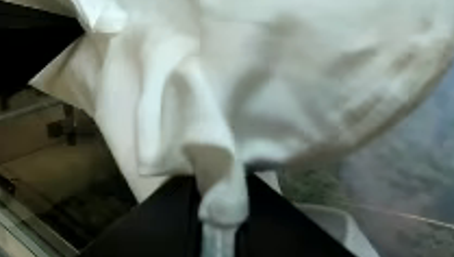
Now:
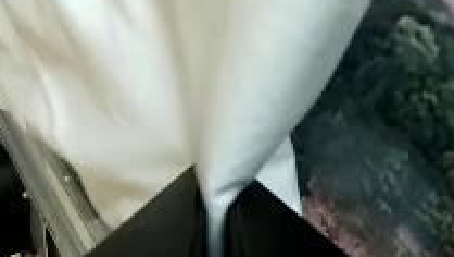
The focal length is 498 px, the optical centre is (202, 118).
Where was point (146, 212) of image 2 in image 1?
on the gripper
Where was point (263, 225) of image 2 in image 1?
on the gripper
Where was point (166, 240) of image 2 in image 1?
on the gripper
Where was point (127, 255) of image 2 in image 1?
on the gripper
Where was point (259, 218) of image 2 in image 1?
on the gripper
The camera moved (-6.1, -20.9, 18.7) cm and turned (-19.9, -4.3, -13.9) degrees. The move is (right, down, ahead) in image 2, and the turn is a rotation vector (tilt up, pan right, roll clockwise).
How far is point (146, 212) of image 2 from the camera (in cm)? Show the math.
In image 1: it moves with the camera, so can't triangulate
Depth by eye ≈ 12.4 cm
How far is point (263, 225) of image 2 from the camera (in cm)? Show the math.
In image 1: it moves with the camera, so can't triangulate
Depth by eye ≈ 11.7 cm
